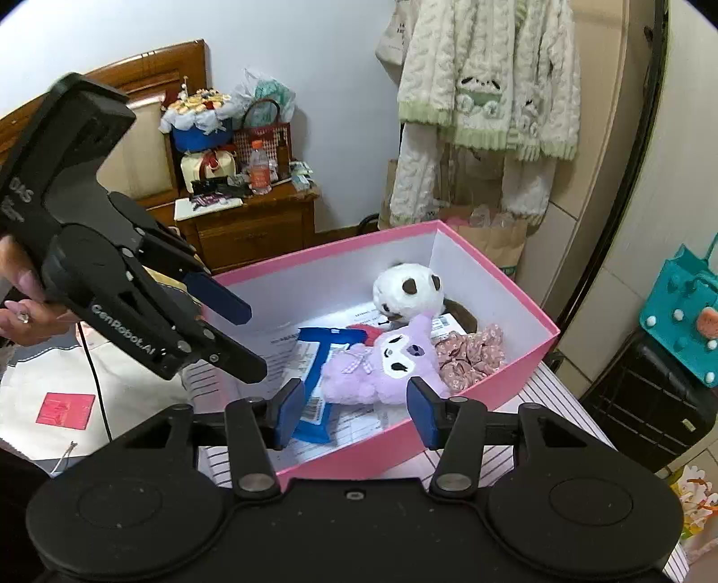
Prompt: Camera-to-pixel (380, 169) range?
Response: Around 1390 mm.

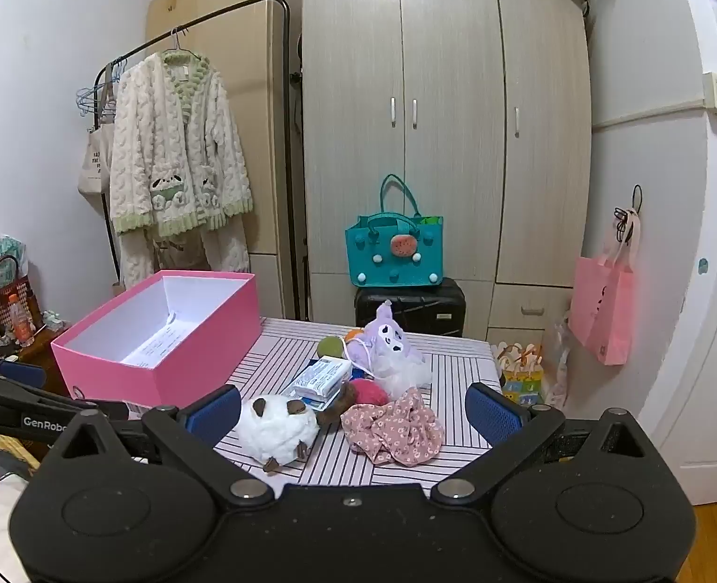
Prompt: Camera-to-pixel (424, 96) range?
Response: Around 999 mm.

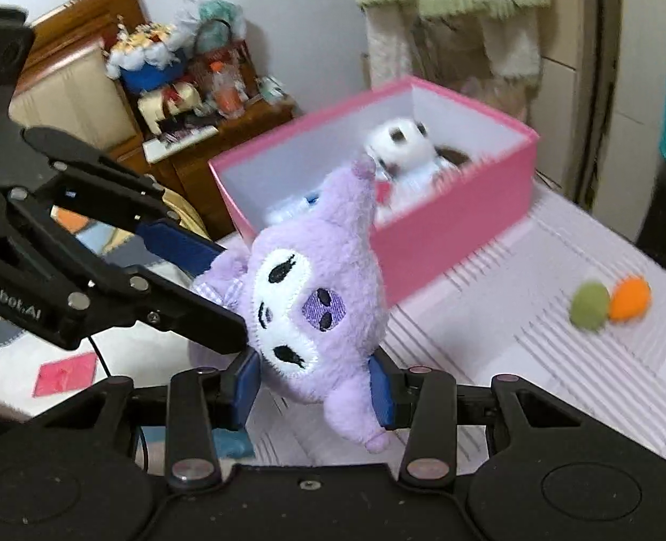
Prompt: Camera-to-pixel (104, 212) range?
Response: Around 164 mm.

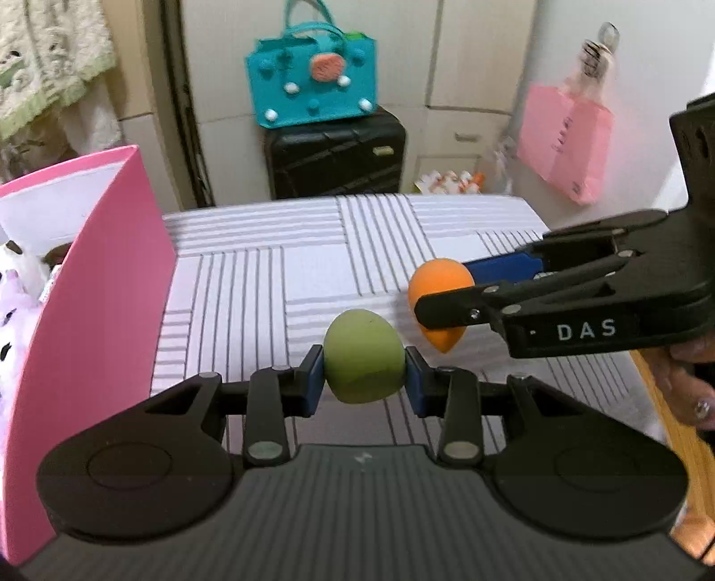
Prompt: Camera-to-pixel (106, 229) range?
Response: Around 139 mm.

